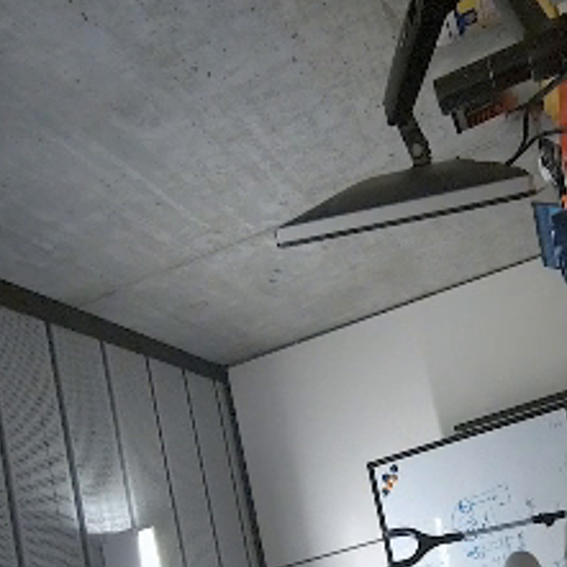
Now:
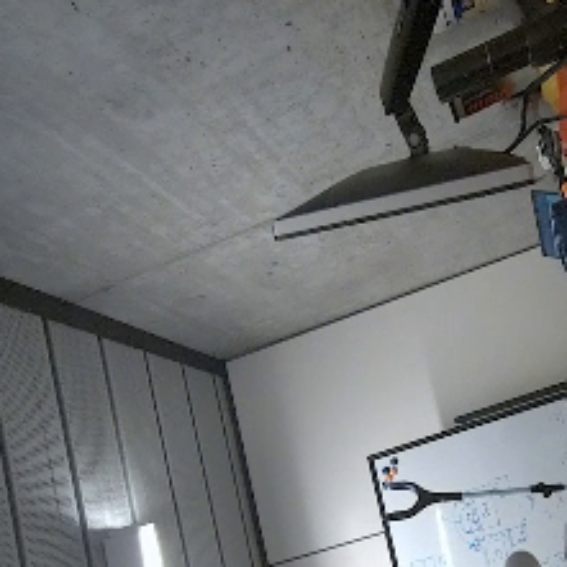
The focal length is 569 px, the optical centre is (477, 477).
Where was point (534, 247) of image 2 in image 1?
[536, 257]
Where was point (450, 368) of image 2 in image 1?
[450, 376]
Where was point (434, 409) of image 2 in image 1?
[434, 416]
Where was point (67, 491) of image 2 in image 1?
[67, 492]
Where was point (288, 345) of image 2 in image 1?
[289, 352]
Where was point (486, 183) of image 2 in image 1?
[488, 194]
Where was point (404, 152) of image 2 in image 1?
[406, 162]
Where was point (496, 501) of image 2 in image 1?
[495, 509]
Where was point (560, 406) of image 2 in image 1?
[559, 416]
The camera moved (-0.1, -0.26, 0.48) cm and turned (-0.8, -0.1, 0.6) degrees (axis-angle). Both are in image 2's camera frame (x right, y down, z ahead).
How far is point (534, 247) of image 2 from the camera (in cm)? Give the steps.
Match in image 1: (536, 257)
Lens distortion: small, but non-square pixels can throw off triangulation
Depth by eye ≈ 234.3 cm
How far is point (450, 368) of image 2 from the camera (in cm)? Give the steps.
Match in image 1: (450, 376)
Lens distortion: small, but non-square pixels can throw off triangulation
Depth by eye ≈ 238.2 cm
